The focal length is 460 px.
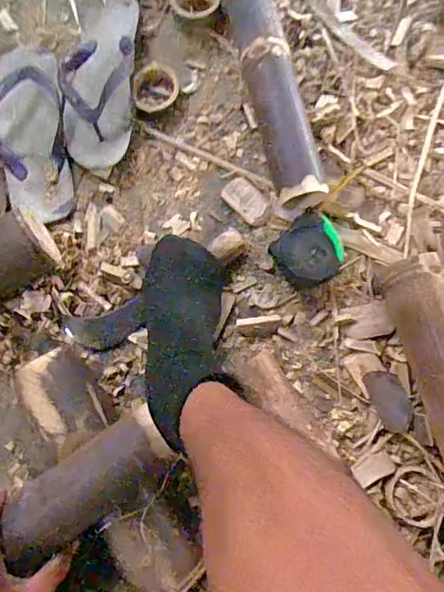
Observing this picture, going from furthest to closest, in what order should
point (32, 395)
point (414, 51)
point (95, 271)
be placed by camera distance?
point (414, 51) → point (95, 271) → point (32, 395)

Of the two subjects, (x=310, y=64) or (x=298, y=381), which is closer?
(x=298, y=381)

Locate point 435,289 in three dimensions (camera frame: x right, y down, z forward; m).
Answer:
(0.224, -0.007, 0.486)

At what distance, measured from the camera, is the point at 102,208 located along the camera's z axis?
0.58m

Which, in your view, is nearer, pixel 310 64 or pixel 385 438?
pixel 385 438

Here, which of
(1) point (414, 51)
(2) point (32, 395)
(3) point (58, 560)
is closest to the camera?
(3) point (58, 560)

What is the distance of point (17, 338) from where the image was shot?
55.2 cm

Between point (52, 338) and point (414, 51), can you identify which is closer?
point (52, 338)

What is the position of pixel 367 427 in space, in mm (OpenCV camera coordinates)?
(167, 151, 533)

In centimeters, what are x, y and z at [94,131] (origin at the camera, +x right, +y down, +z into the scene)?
(-16.4, -21.1, 57.6)

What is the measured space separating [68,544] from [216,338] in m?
0.26

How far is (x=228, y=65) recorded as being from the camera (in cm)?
61.2

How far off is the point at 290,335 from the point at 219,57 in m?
0.39

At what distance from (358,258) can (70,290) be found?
35.9 centimetres

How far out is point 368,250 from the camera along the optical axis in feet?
1.87

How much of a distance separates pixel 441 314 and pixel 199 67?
0.44 m

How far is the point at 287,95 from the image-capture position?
0.54 metres

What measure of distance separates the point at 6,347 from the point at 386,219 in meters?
0.50

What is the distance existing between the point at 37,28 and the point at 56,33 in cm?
3.0

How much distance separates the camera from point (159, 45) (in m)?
0.60

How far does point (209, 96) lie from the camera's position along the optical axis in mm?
607

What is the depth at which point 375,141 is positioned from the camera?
591 mm

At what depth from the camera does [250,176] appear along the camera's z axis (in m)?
0.59
